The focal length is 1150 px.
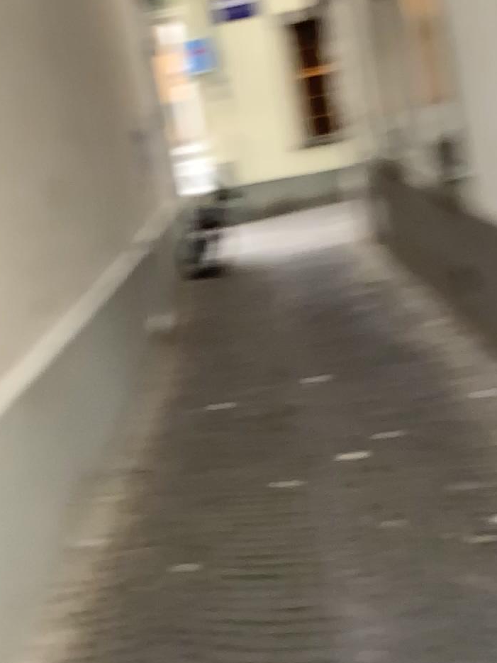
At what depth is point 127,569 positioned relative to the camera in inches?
160

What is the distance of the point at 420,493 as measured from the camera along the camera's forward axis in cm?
427

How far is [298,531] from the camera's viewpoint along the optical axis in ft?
13.7

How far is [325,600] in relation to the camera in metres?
3.53
